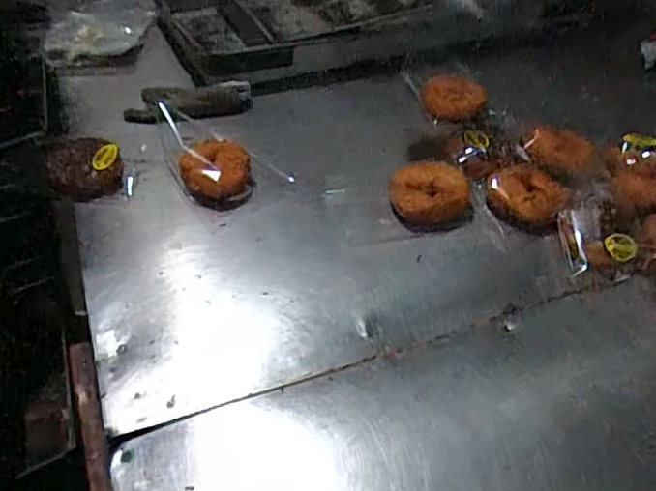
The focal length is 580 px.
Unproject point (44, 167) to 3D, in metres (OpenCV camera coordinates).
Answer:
(-0.368, -0.101, 0.758)

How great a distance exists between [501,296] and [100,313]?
1.431 ft

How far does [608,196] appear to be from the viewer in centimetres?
71.0

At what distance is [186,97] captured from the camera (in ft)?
2.96

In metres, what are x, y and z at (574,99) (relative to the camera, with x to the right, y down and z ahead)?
(0.429, -0.256, 1.015)

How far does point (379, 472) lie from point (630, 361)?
28.1 centimetres

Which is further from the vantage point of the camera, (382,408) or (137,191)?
(137,191)

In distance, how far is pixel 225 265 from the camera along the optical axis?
670mm

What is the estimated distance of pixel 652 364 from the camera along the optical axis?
1.891 ft

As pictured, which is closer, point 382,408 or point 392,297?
point 382,408

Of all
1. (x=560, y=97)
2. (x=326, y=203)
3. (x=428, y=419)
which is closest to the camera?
(x=428, y=419)

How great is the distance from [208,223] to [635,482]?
0.53 meters

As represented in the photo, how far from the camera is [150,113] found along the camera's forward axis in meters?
0.90

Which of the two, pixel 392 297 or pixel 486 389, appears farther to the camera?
pixel 392 297

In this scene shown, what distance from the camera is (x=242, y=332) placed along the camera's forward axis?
598 mm

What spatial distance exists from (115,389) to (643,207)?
24.26 inches

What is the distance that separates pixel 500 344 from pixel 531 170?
252 millimetres

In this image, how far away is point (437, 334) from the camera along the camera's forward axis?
2.003ft

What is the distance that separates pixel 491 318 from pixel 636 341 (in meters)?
0.14

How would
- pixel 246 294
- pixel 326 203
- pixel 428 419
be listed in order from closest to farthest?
pixel 428 419
pixel 246 294
pixel 326 203

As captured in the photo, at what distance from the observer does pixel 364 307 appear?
0.63 metres

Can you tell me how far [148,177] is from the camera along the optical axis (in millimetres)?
789

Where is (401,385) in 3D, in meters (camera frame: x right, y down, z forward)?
(0.070, 0.134, 0.559)
